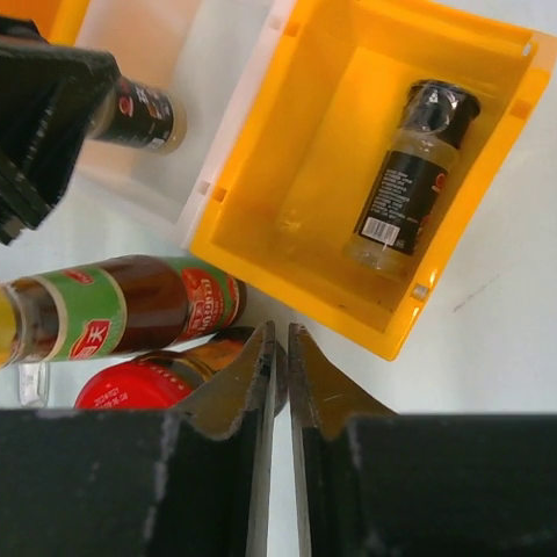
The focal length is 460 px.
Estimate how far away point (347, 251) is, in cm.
25.9
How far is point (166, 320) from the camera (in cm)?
22.1
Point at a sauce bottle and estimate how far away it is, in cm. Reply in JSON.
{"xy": [131, 304], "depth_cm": 20.1}
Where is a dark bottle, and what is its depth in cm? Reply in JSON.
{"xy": [440, 110], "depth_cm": 23.5}
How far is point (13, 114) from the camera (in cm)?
16.4
